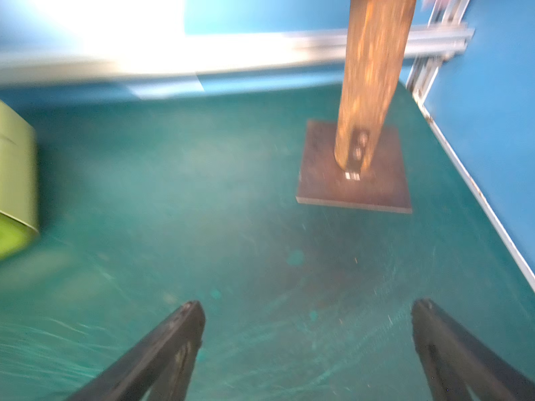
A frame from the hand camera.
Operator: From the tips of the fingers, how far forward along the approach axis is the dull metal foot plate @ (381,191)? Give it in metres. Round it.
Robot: 0.20 metres
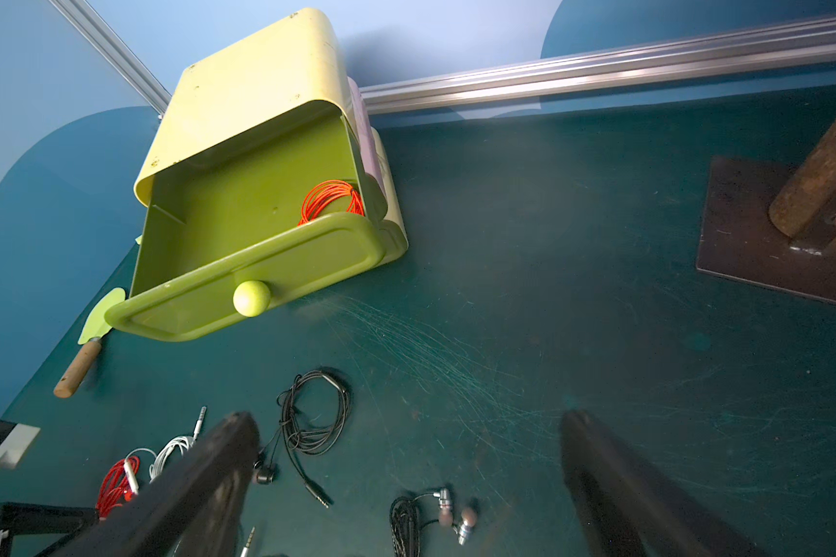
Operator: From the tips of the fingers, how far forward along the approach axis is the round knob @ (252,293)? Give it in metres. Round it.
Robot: 0.13 metres
